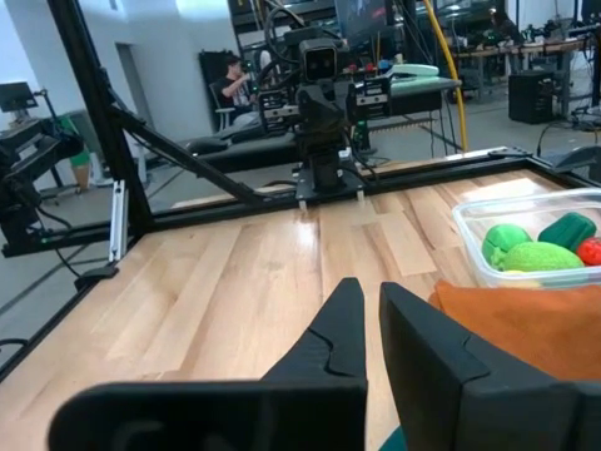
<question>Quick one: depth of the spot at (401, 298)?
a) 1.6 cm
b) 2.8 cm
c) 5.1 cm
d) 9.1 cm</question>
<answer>d</answer>
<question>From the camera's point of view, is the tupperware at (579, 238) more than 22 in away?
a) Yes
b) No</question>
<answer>b</answer>
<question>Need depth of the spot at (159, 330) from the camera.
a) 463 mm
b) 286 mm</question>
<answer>a</answer>
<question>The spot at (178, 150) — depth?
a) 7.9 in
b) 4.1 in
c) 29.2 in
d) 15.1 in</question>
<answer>c</answer>
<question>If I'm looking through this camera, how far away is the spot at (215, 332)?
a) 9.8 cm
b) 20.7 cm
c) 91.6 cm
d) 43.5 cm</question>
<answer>d</answer>
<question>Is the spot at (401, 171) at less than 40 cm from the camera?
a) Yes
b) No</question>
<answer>b</answer>
